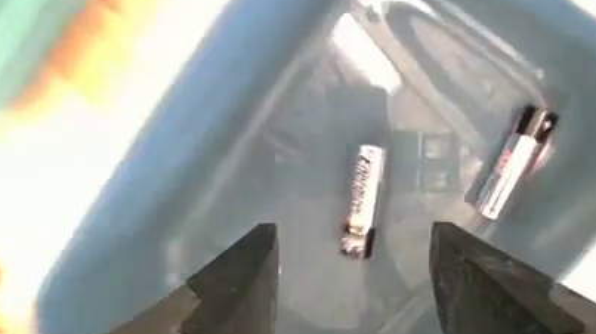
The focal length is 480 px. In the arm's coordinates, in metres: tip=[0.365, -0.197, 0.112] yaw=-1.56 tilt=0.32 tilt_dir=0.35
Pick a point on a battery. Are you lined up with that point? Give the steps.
Battery: at (368, 161)
Going straight down, the gripper lands at: (354, 192)
Gap right in the image ≈ 0.006 m
Gap up in the image ≈ 0.014 m
Image right, in the arm's axes = (cos(yaw), sin(yaw)) = (cos(-1.56), sin(-1.56)) = (0.011, -1.000)
Image up, in the arm's axes = (-sin(yaw), cos(yaw)) = (1.000, 0.011)
Move = gap right × image right + gap up × image up = 0.006 × (0.011, -1.000) + 0.014 × (1.000, 0.011) = (0.014, -0.006) m
Target = tip + move = (0.365, -0.197) + (0.014, -0.006) = (0.379, -0.203) m
Length of the move = √(0.014² + (-0.006)²) = 0.015 m
Lined up (within 0.02 m)? 0.015 < 0.02, so yes
